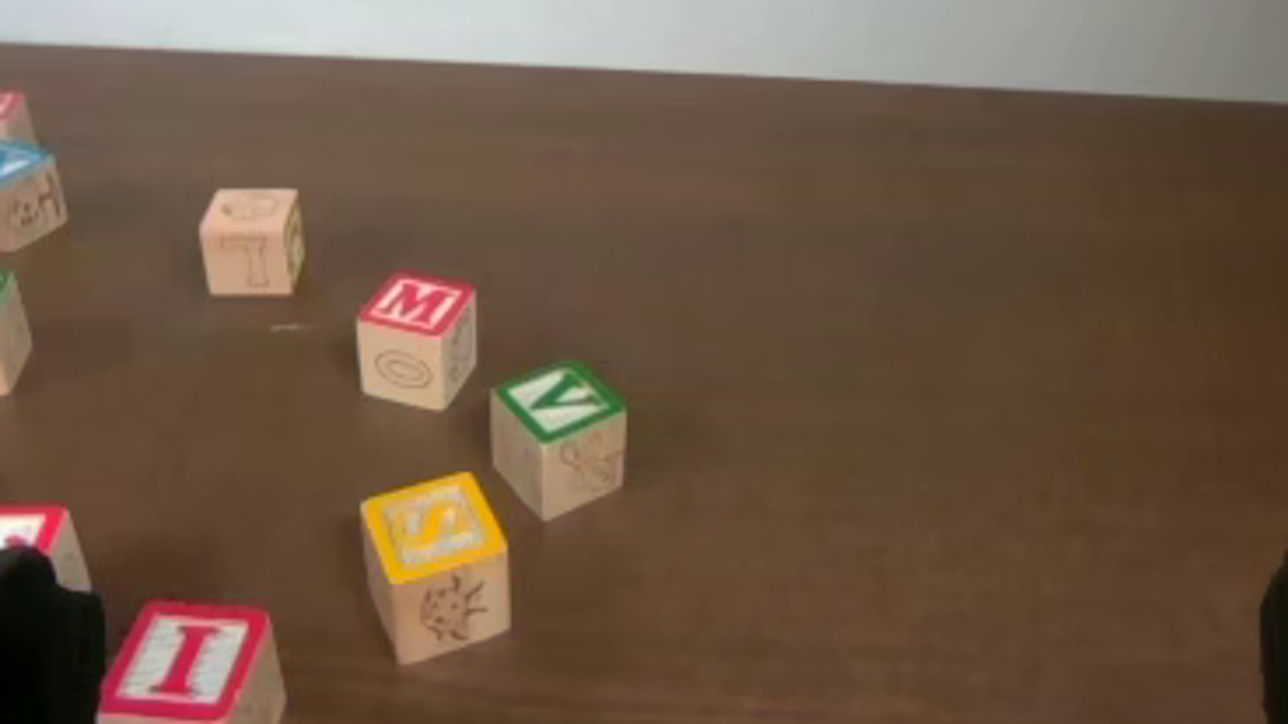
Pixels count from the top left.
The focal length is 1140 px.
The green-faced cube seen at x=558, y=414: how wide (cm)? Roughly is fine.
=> About 4 centimeters across.
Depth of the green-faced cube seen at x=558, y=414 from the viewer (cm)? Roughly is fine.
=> Maybe 33 centimeters.
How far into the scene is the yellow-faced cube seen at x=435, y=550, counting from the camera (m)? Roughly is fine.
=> It's 0.28 meters away.
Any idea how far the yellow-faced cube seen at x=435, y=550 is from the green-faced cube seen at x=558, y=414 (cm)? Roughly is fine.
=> It comes to 6 centimeters.
